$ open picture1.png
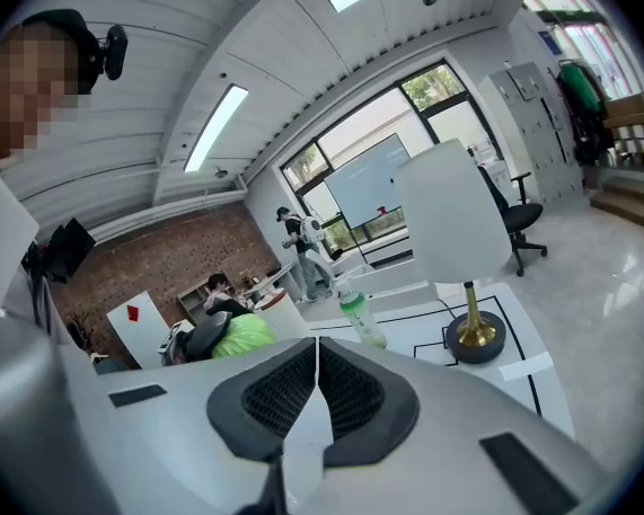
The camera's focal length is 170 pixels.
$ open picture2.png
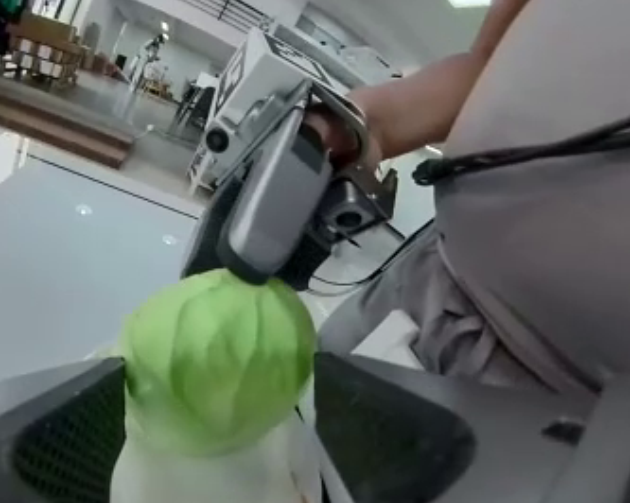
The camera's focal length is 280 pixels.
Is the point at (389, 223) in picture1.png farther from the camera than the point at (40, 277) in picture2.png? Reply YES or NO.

YES

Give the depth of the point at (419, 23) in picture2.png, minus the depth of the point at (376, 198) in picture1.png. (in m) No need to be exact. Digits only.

0.5

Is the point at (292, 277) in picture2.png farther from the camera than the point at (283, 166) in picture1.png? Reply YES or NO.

NO

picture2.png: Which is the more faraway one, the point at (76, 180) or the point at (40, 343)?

point at (76, 180)

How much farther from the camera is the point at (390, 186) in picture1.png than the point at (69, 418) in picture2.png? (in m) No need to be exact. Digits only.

2.1

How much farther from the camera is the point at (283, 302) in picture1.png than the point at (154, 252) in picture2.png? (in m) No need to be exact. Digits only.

0.3

